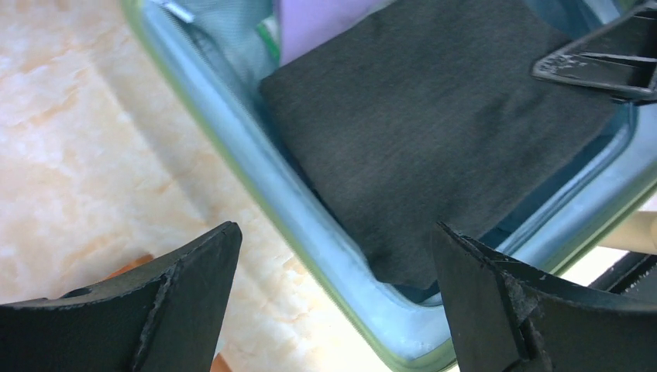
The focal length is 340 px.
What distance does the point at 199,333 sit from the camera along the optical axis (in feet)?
0.343

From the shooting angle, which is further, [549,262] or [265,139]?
[549,262]

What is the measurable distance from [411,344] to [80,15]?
462 mm

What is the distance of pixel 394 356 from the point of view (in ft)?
0.918

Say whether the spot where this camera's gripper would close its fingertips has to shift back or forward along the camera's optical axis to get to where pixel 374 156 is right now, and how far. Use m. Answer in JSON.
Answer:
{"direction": "forward", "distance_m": 0.133}

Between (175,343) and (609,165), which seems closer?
(175,343)

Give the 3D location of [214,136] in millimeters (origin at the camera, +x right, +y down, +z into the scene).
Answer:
(-95, -39, 264)

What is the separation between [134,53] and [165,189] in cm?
15.0

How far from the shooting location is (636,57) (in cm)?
24.9

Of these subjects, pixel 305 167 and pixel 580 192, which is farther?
pixel 580 192

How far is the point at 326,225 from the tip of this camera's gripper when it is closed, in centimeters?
13.5

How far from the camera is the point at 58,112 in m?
0.341

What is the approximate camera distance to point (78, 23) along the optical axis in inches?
13.70

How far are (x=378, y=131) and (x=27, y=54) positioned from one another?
1.201 feet

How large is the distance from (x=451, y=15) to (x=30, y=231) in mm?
451

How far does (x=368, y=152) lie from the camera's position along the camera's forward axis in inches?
11.13

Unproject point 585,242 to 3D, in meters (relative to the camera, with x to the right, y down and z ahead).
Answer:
(0.233, 0.052, 0.307)

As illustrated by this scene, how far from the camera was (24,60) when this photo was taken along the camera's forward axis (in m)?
0.338

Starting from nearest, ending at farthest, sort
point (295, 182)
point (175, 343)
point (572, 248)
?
point (175, 343) < point (295, 182) < point (572, 248)

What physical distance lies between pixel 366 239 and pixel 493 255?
185mm

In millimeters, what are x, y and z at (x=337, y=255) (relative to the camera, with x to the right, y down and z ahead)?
(3, 58, 282)

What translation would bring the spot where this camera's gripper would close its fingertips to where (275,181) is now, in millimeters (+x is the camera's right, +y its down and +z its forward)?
(-49, -23, 131)

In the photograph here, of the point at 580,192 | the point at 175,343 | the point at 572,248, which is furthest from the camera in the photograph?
the point at 580,192

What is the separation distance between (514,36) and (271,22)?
8.98 inches

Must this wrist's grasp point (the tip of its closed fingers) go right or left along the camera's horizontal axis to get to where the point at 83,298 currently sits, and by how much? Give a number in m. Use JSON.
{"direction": "left", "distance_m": 0.050}

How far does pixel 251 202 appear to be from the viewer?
37.2cm

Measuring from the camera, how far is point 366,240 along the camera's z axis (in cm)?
28.4
